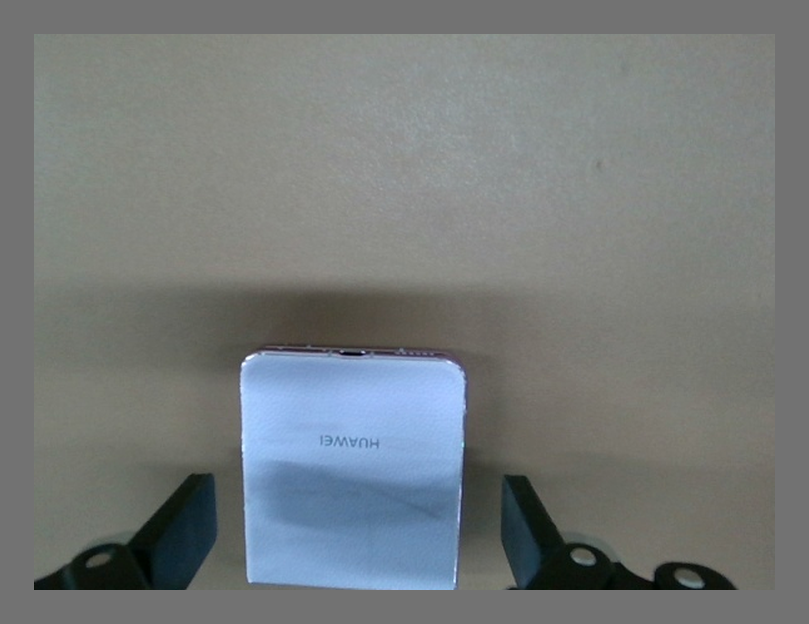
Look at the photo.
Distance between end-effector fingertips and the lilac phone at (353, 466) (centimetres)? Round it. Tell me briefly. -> About 1cm.
